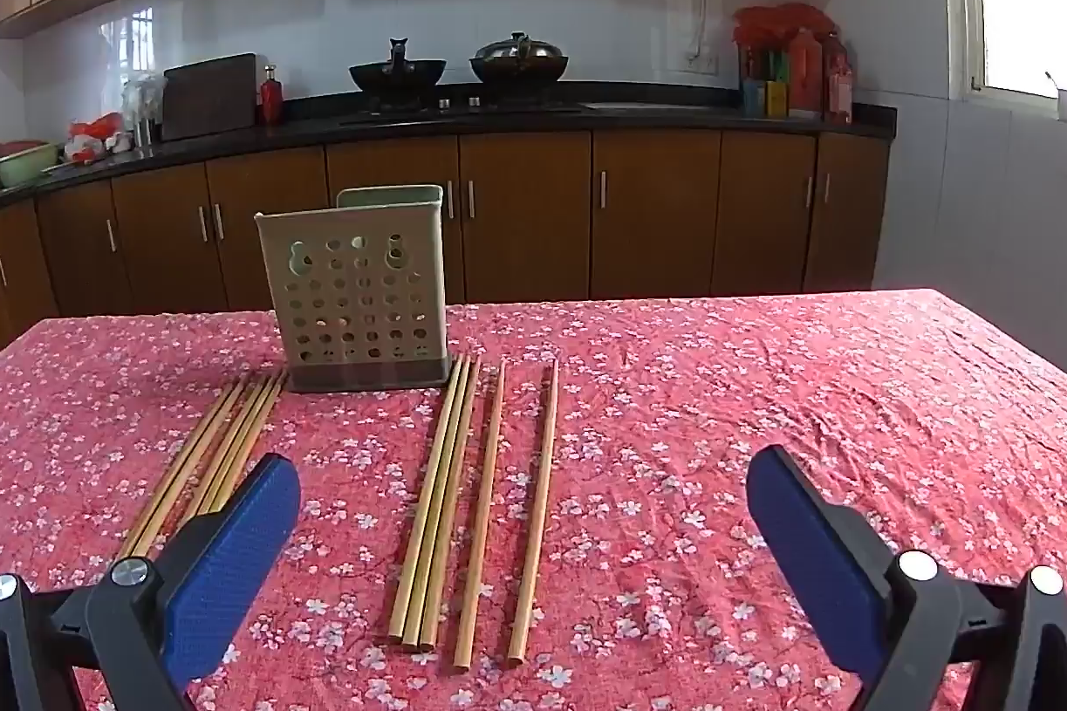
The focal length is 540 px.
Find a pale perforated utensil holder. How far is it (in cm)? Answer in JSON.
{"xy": [352, 271], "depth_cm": 36.9}
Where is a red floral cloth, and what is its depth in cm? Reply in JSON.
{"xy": [673, 700], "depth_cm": 17.2}
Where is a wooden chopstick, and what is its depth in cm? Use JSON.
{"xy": [547, 444], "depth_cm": 33.8}
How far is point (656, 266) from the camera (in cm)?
168.3
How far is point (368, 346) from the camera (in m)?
0.395
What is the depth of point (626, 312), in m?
0.543
